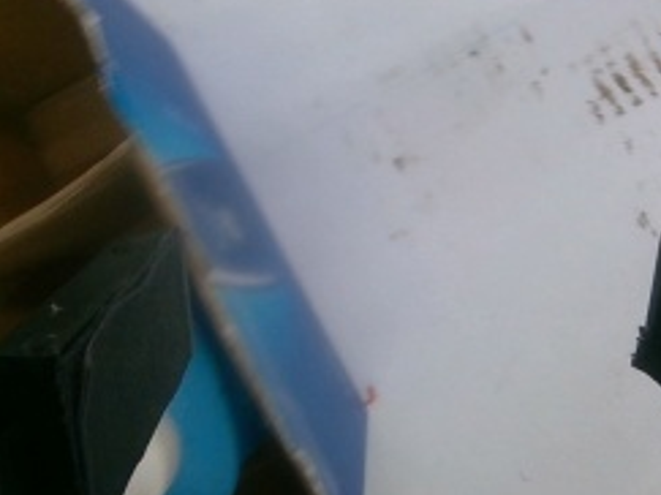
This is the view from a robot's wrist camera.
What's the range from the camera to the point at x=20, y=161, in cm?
31.9 cm or so.
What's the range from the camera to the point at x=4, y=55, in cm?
28.2 cm or so.
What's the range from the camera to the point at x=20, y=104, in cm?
33.4 cm or so.
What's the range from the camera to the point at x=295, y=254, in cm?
34.5 cm or so.
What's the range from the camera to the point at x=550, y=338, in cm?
34.0 cm or so.
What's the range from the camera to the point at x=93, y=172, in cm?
18.0 cm or so.
